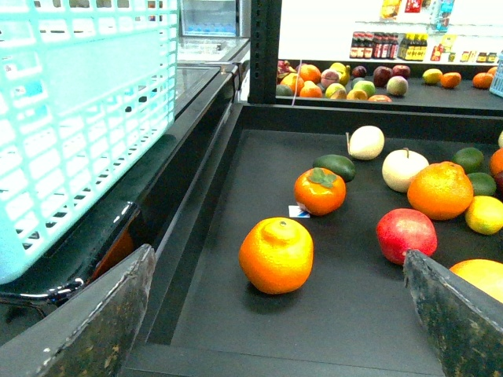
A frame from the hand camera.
lateral correction for the pale blue basket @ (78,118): left
jaw tips to the pale blue basket forward along the gripper's pointing direction (mm): 154
the dimpled orange fruit separation from fingertips (mm): 288
